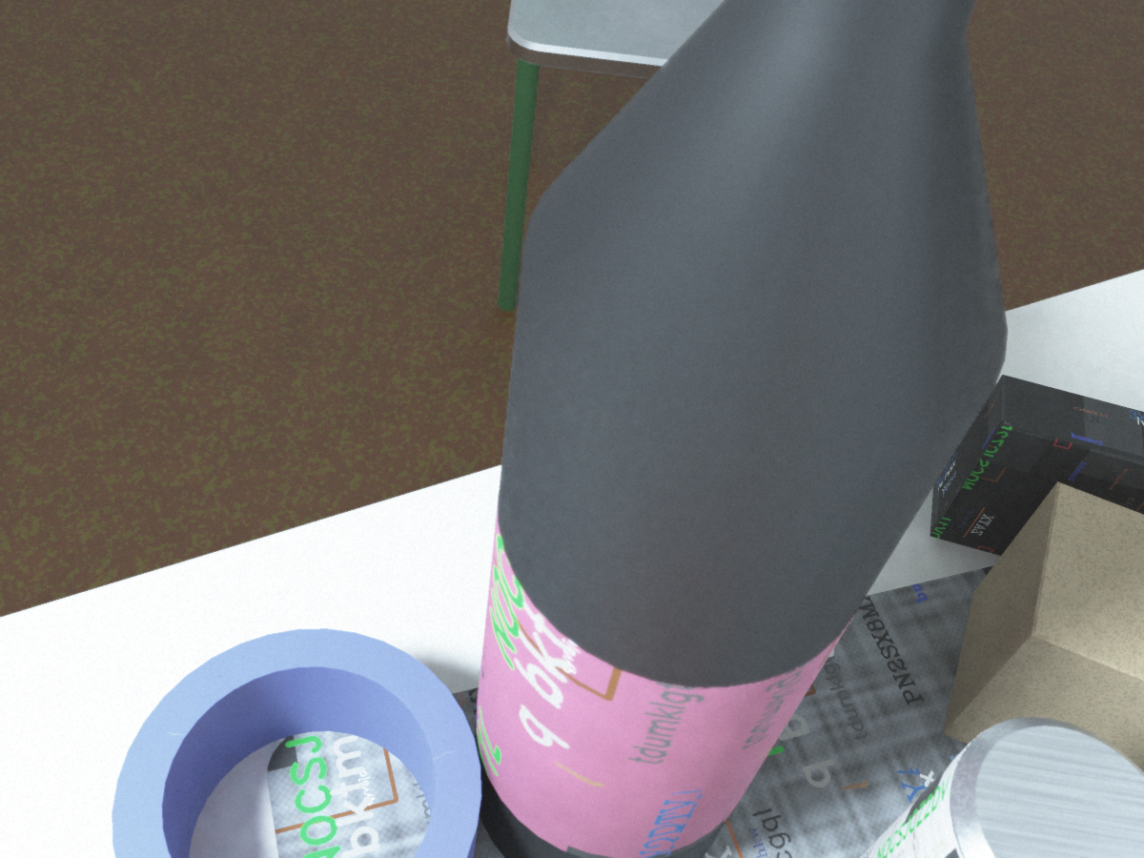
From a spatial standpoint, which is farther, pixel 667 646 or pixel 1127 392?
pixel 1127 392

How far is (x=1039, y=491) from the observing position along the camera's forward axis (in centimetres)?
42.3

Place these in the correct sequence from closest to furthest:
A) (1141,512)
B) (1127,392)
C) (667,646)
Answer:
(667,646) → (1141,512) → (1127,392)

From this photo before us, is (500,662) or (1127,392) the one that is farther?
(1127,392)

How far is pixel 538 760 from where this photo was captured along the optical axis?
29.1 cm

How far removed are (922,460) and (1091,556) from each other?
21.7cm

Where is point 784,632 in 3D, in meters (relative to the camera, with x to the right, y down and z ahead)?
(0.042, 0.040, 0.220)

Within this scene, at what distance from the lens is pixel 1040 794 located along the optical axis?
0.823 feet

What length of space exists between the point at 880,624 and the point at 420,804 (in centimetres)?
18.6

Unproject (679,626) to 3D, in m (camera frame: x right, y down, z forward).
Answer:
(0.021, 0.038, 0.216)

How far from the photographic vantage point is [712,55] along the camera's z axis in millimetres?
163

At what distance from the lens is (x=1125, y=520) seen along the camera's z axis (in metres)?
0.378

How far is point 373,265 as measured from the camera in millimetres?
1737

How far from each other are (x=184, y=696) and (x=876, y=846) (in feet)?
0.665

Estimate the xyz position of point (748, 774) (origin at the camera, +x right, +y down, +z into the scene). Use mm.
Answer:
(47, 92, 299)

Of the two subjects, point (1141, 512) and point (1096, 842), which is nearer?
point (1096, 842)

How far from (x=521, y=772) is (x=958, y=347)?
7.17 inches

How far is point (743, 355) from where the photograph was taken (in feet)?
0.552

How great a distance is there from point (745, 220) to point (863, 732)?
0.289 meters

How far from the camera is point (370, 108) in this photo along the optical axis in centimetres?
198.2

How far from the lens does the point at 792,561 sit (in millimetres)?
197

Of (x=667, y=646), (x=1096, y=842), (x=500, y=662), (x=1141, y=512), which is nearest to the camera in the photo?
(x=667, y=646)

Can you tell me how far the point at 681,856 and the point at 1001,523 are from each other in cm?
19.7
